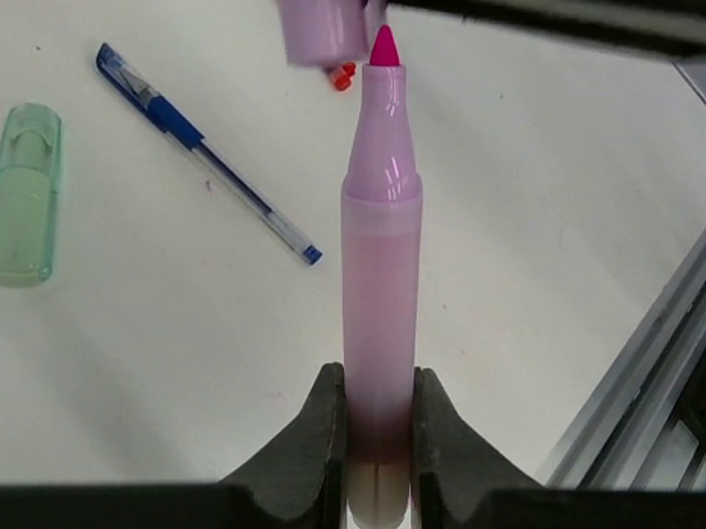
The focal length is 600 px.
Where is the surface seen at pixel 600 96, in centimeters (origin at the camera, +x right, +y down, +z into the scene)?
(20.7, -14.0, 49.1)

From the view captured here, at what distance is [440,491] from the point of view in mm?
75

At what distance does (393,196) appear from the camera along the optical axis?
0.098m

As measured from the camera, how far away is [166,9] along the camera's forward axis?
34.2 centimetres

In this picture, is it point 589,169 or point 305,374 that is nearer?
point 305,374

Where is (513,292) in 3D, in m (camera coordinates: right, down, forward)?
(0.100, 0.018, 0.362)

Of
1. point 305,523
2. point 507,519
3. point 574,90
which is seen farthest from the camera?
point 574,90

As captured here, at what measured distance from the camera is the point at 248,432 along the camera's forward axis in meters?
0.264

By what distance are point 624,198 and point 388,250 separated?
40.6cm

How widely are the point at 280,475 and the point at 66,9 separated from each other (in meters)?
0.312

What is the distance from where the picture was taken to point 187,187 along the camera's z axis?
0.302 m

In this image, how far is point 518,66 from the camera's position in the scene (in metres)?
0.458

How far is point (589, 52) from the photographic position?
0.512m

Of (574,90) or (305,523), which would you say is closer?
(305,523)

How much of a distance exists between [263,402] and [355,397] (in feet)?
0.543

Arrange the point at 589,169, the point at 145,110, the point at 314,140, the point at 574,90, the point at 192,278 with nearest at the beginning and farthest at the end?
the point at 192,278
the point at 145,110
the point at 314,140
the point at 589,169
the point at 574,90

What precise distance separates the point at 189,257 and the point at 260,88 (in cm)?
11.5

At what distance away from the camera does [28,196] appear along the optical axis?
25.8 cm

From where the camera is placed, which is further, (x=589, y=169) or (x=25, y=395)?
(x=589, y=169)

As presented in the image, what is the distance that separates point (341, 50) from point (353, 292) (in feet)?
0.138

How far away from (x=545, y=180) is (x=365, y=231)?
13.71 inches

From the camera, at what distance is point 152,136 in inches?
12.08

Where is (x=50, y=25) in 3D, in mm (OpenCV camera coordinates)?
(-147, -117, 309)
